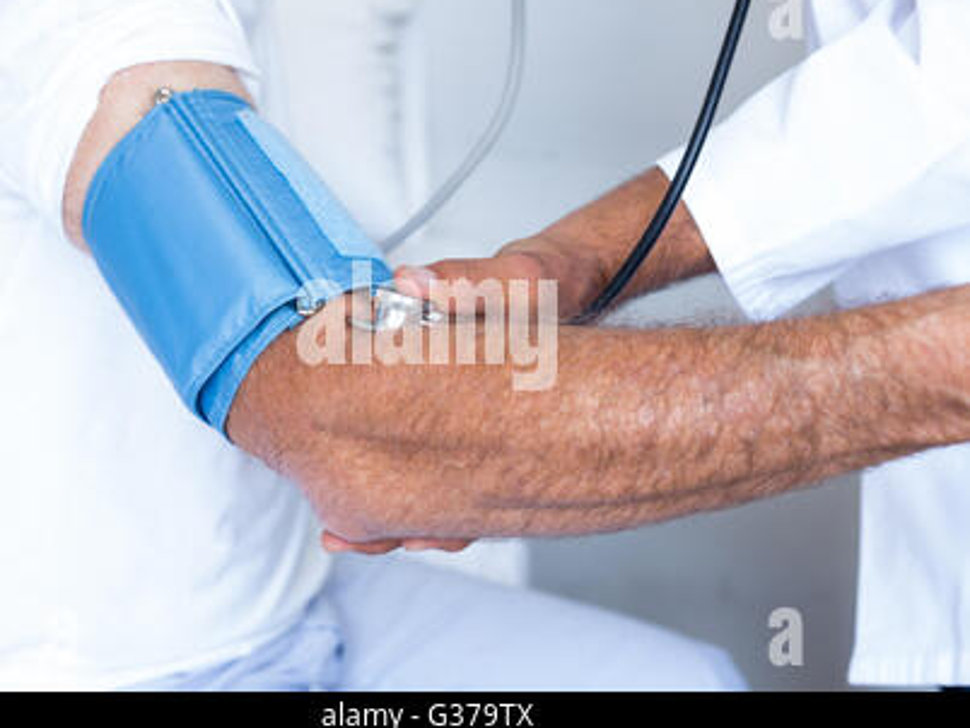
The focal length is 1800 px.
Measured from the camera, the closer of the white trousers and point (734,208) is point (734,208).
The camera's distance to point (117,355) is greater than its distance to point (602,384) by thirteen centimetres.
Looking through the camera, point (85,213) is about sixty-seven centimetres away.
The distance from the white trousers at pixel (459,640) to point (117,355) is twenty-three centimetres.
